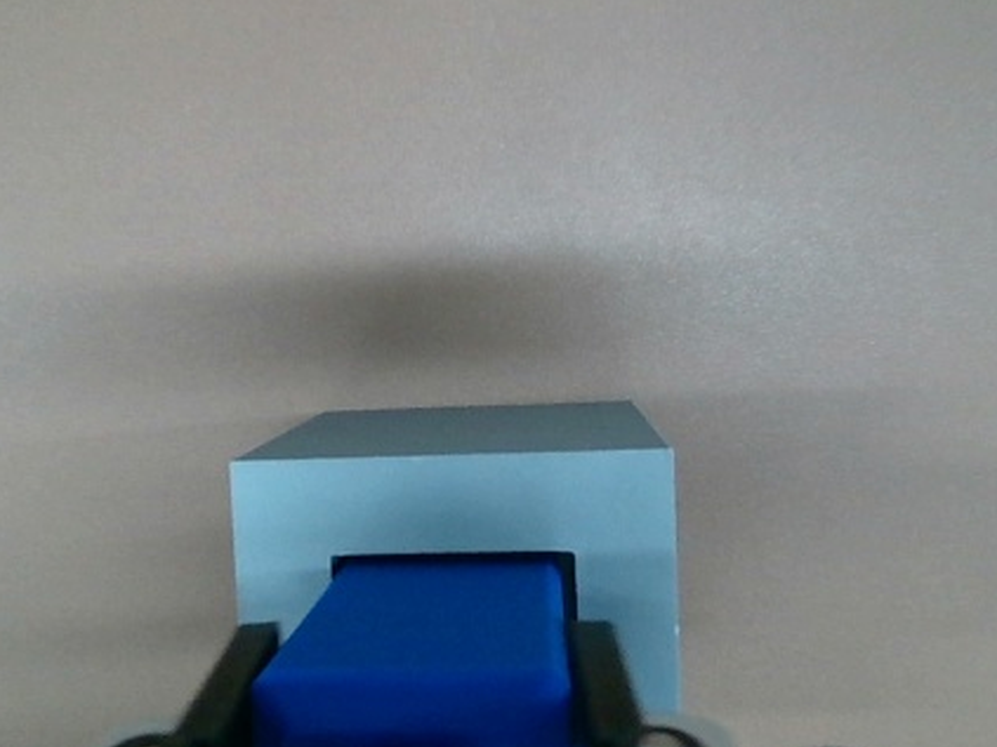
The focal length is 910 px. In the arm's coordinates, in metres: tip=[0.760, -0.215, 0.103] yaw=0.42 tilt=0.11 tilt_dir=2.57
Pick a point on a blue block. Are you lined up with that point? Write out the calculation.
Blue block: pixel (411, 719)
Where the gripper would land: (432, 643)
Gap right in the picture ≈ 0.000 m
Gap up in the picture ≈ 0.000 m
Picture right, in the arm's axes = (cos(yaw), sin(yaw)) = (cos(0.42), sin(0.42)) = (0.913, 0.408)
Picture up, in the arm's axes = (-sin(yaw), cos(yaw)) = (-0.408, 0.913)
Move = gap right * picture right + gap up * picture up = 0.000 * (0.913, 0.408) + 0.000 * (-0.408, 0.913) = (0.000, 0.000) m
New position = tip + move = (0.760, -0.215) + (0.000, 0.000) = (0.760, -0.215) m
Distance to move = sqrt(0.000^2 + 0.000^2) = 0.000 m
Lined up (within 0.02 m)? 0.000 < 0.02, so yes
